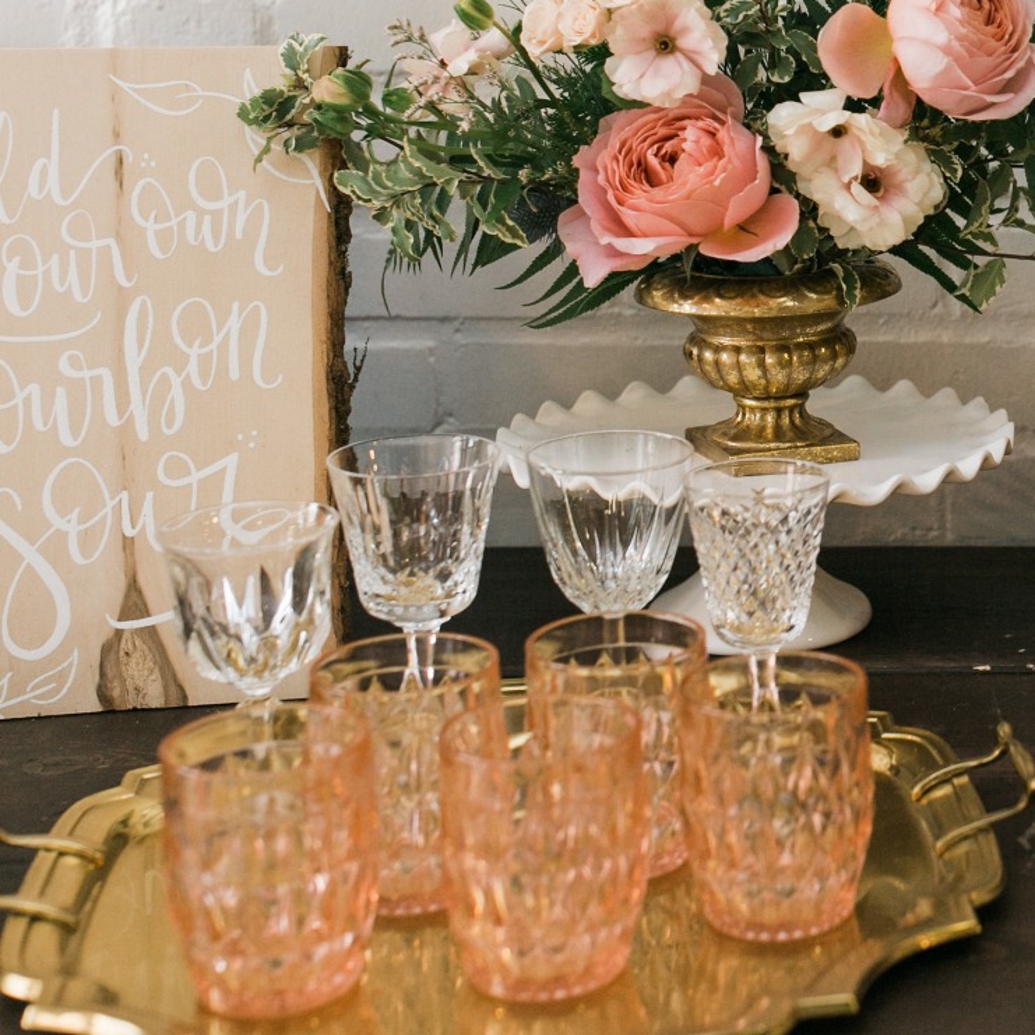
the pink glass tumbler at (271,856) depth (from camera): 82cm
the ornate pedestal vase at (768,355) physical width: 12cm
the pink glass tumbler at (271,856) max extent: 11cm
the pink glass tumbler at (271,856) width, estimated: 7cm
